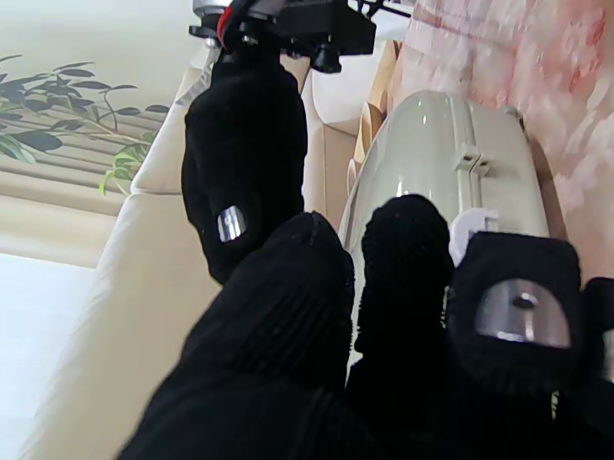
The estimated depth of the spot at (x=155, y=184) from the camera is 682 millimetres.
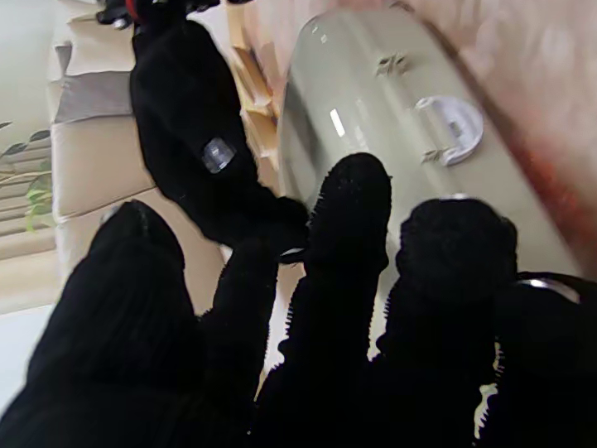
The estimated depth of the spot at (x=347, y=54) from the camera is 253 millimetres.
